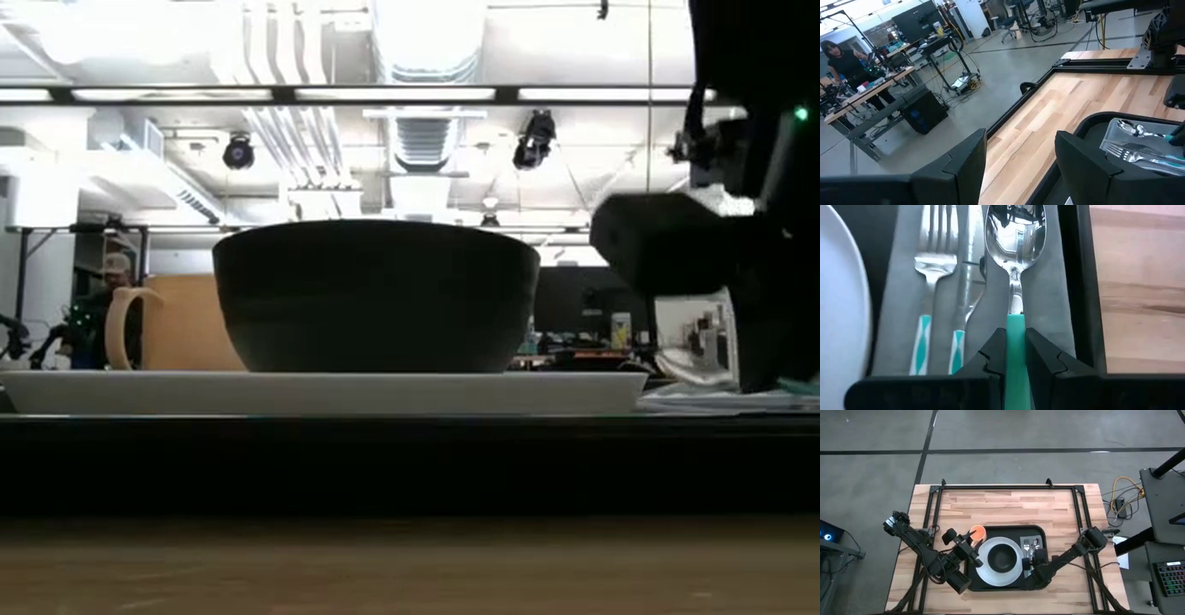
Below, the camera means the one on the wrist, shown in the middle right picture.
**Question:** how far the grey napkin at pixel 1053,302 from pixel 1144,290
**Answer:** 0.080 m

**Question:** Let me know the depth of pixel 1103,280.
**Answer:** 0.144 m

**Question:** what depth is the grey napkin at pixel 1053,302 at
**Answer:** 0.127 m

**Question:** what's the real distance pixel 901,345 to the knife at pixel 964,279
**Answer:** 0.061 m

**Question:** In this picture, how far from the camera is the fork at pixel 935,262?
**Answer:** 0.132 m

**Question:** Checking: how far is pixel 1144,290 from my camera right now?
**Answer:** 0.146 m

